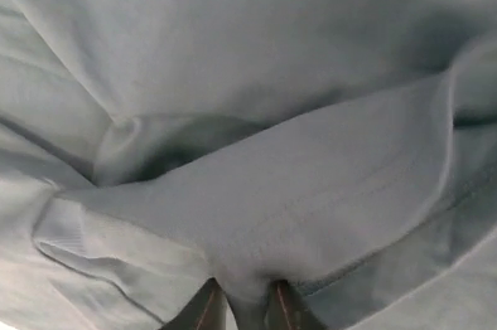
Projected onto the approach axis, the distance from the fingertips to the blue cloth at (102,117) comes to 3 in.
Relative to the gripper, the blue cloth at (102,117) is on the left.
